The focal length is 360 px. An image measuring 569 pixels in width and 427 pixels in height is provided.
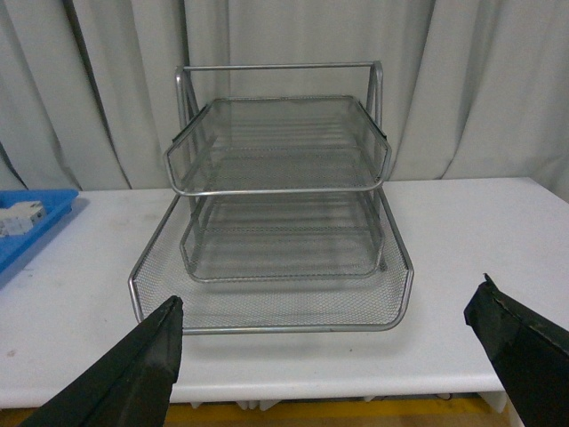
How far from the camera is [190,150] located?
522mm

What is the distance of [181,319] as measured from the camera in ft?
0.326

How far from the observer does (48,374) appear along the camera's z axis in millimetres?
381

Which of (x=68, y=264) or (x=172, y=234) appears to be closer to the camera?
(x=172, y=234)

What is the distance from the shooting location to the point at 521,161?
0.741m

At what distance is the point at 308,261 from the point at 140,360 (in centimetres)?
46.4

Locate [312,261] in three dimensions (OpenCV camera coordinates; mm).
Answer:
(42, 66, 533)

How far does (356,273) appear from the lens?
1.550ft

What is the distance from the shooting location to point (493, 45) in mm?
602

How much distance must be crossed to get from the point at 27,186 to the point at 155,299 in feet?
1.942

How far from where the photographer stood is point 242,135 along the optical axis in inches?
26.88

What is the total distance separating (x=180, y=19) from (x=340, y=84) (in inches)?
11.60

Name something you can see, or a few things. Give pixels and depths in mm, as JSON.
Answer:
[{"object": "rack", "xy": [276, 190], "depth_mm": 390}]

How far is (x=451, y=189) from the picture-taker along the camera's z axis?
2.388 ft

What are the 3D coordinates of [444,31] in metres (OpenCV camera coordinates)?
(0.270, -0.314, 0.591)

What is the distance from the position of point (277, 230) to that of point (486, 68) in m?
0.470

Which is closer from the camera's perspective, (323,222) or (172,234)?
(172,234)

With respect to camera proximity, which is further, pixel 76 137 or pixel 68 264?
pixel 76 137
